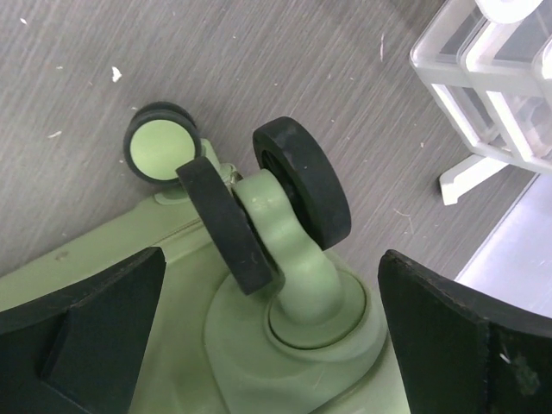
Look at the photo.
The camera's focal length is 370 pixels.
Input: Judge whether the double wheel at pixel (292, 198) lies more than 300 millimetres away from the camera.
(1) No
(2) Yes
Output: (1)
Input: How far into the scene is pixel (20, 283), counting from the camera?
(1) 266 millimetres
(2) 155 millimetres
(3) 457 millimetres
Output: (1)
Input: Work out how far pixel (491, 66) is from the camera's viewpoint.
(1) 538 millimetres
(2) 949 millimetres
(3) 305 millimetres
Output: (3)
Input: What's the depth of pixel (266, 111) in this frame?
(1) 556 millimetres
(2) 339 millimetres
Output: (2)
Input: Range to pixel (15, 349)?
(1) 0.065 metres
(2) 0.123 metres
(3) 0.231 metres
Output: (1)
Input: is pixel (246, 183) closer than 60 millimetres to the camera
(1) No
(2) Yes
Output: (1)
